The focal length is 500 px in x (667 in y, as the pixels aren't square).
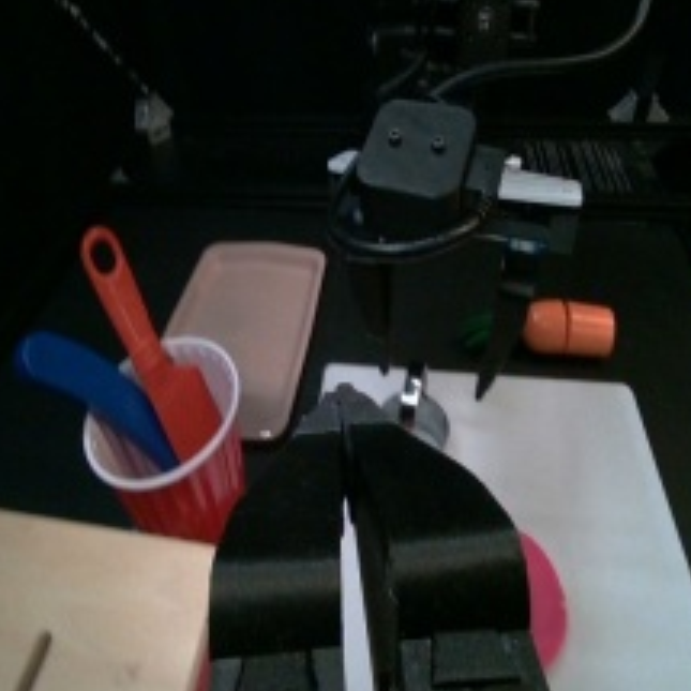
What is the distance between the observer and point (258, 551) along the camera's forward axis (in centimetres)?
7.5

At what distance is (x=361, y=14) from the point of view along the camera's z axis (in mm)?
700

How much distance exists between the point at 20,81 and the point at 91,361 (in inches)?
15.49

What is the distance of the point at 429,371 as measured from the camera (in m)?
0.473

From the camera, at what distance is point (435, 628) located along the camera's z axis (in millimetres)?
72

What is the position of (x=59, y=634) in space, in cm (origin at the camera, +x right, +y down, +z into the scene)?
(-13.8, 10.4, 23.6)

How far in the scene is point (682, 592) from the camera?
0.339 metres

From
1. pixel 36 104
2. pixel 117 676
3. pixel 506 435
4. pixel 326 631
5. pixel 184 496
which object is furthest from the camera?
pixel 36 104

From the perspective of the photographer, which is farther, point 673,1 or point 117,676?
point 673,1

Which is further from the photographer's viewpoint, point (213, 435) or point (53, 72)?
point (53, 72)

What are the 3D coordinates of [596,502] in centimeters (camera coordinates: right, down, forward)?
(18.7, 8.8, 38.1)

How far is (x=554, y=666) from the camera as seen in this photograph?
0.317 m

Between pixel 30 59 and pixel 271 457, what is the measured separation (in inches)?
18.28

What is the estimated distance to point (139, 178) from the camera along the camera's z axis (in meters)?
0.745

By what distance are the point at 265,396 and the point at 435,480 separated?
1.271 feet

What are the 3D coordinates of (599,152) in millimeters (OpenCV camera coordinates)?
(344, -197, 684)

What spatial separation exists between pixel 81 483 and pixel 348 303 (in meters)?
0.285

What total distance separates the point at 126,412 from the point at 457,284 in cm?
35.1

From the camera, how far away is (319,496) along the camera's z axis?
8.9cm

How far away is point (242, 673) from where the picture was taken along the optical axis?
7.0cm

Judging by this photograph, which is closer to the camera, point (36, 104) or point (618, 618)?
point (618, 618)

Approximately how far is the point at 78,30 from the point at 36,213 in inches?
8.33

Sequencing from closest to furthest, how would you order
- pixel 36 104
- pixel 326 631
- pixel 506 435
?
pixel 326 631 < pixel 506 435 < pixel 36 104
